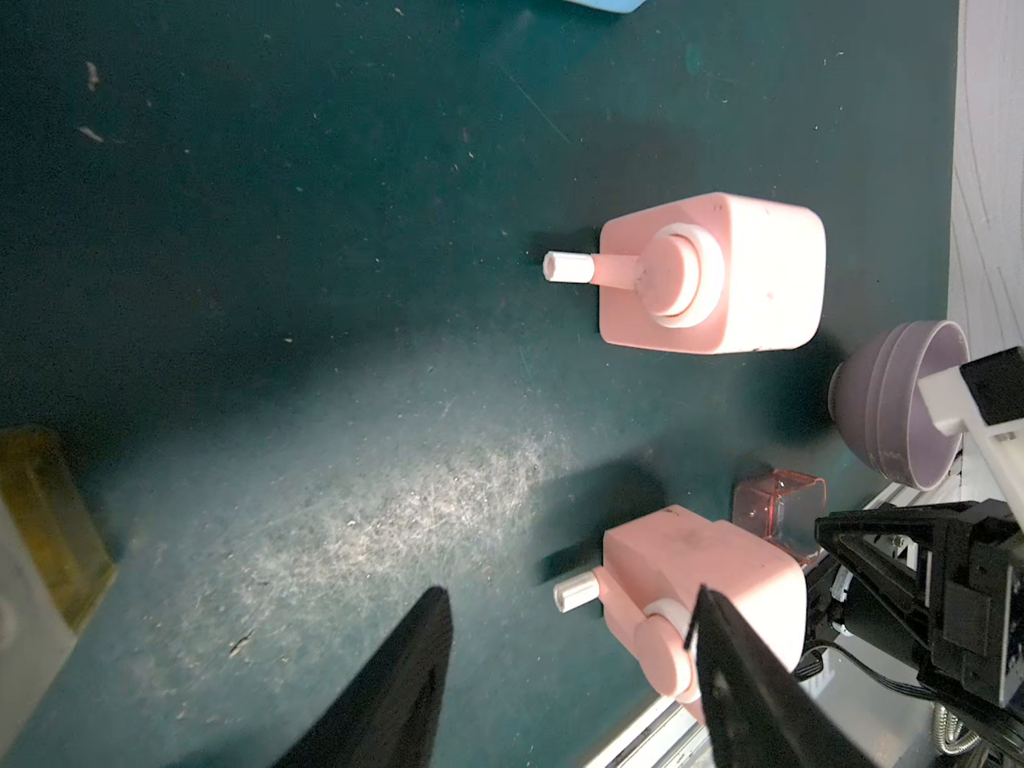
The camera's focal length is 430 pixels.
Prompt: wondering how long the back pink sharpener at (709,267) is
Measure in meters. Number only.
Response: 0.111

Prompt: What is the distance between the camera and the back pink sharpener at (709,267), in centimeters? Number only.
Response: 13.9

